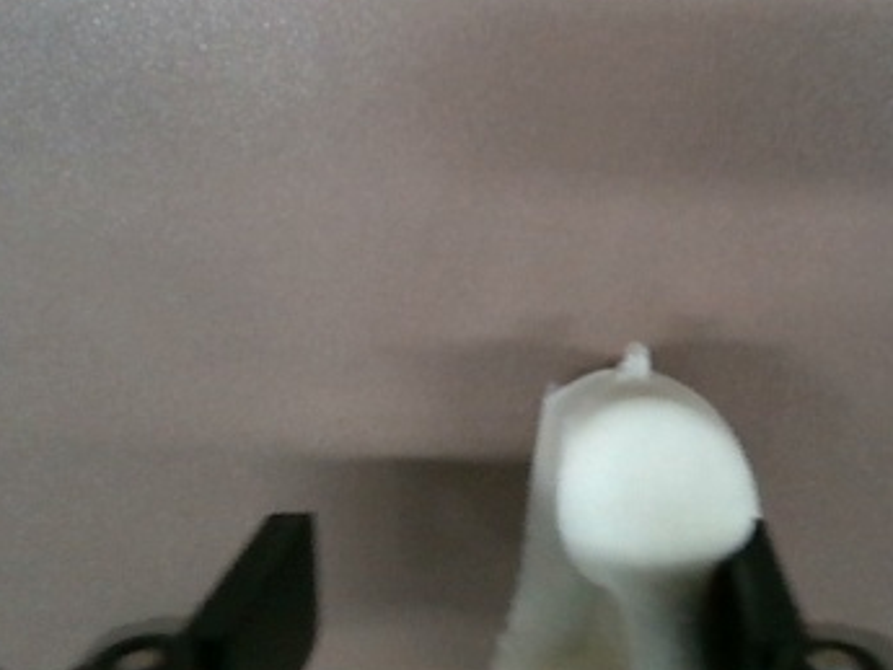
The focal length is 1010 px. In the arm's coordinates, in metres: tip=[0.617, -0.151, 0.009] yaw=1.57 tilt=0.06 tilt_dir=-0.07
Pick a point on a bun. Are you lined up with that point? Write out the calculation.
Bun: pixel (632, 583)
Spot straight below the gripper: (512, 599)
Offset right in the picture ≈ 0.019 m
Offset up in the picture ≈ 0.016 m
Picture right, in the arm's axes = (cos(yaw), sin(yaw)) = (cos(1.57), sin(1.57)) = (0.001, 1.000)
Picture up, in the arm's axes = (-sin(yaw), cos(yaw)) = (-1.000, 0.001)
Move = offset right × picture right + offset up × picture up = 0.019 × (0.001, 1.000) + 0.016 × (-1.000, 0.001) = (-0.016, 0.019) m
New position = tip + move = (0.617, -0.151) + (-0.016, 0.019) = (0.601, -0.132) m
Distance to move = √((-0.016)² + 0.019²) = 0.025 m
Lined up (within 0.02 m)? 0.025 ≥ 0.02, so no
